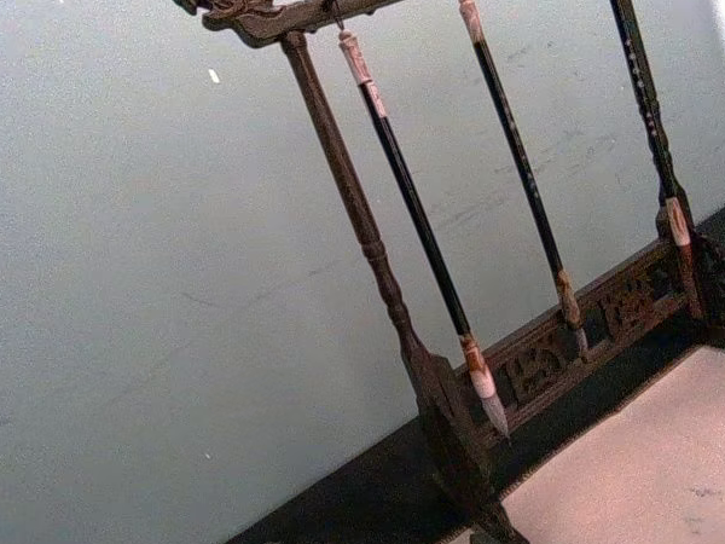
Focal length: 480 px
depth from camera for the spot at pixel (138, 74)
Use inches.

13.6

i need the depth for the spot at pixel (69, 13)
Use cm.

32.5

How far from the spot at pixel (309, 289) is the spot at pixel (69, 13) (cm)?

26.8

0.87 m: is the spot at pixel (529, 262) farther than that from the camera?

no

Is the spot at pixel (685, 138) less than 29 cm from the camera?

no

